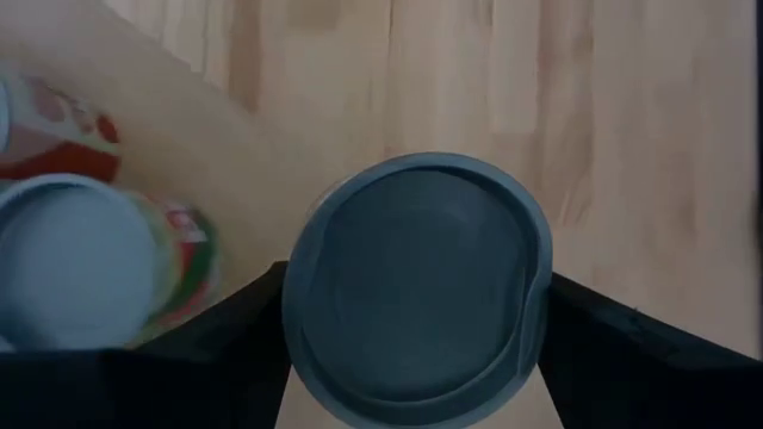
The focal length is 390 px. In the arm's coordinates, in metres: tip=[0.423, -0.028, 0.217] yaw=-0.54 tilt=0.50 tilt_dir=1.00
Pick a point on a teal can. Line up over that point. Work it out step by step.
Teal can: at (416, 286)
Going straight down, the gripper lands at: (420, 285)
Gap right in the picture ≈ -0.002 m
Gap up in the picture ≈ 0.000 m
Picture right, in the arm's axes = (cos(yaw), sin(yaw)) = (cos(-0.54), sin(-0.54)) = (0.858, -0.514)
Picture up, in the arm's axes = (-sin(yaw), cos(yaw)) = (0.514, 0.858)
Move = gap right * picture right + gap up * picture up = -0.002 * (0.858, -0.514) + 0.000 * (0.514, 0.858) = (-0.002, 0.001) m
New position = tip + move = (0.423, -0.028) + (-0.002, 0.001) = (0.421, -0.027) m
Distance to move = sqrt((-0.002)^2 + 0.001^2) = 0.002 m
Lined up before the move (within 0.02 m)? 0.002 < 0.02, so yes
